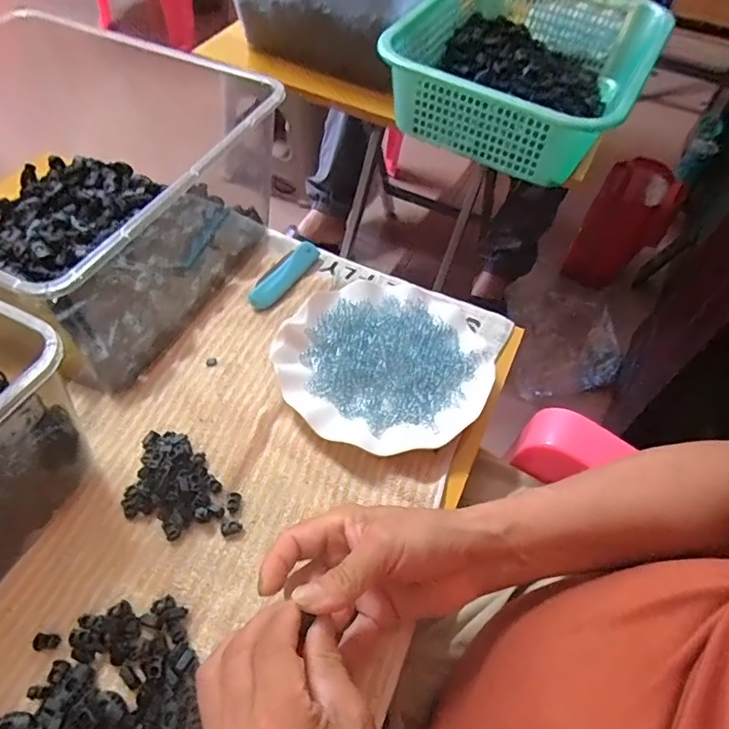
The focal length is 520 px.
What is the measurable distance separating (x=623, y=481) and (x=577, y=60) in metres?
0.780

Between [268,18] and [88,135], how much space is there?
1.086 meters

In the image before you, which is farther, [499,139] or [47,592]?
[499,139]

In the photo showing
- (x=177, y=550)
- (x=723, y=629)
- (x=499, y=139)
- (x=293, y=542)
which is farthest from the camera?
(x=499, y=139)

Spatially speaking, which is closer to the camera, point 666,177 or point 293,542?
point 293,542

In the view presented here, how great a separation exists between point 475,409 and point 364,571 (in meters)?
0.194

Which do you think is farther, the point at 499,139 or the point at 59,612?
the point at 499,139

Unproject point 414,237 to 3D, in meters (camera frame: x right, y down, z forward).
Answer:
(0.135, -0.336, 1.477)

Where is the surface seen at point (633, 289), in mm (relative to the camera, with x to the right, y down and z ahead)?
(660, -175, 1318)

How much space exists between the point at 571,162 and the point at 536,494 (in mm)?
454

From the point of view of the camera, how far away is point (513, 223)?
3.904 ft

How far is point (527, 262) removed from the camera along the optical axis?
125.1cm

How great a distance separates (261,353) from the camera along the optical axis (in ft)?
1.576

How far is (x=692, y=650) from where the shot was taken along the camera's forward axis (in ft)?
0.823

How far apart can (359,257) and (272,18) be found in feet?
2.255

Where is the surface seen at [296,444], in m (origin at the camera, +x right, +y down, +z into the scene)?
(-0.055, 0.067, 0.420)

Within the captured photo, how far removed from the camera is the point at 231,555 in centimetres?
36.3

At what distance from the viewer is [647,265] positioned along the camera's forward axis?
1283 mm

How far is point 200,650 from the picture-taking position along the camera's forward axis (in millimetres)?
319

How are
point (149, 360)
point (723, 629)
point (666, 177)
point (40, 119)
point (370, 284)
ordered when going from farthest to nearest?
point (40, 119)
point (666, 177)
point (370, 284)
point (149, 360)
point (723, 629)

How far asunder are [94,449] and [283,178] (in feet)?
3.862

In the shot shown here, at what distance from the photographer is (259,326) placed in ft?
1.638

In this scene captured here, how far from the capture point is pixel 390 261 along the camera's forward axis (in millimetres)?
1433
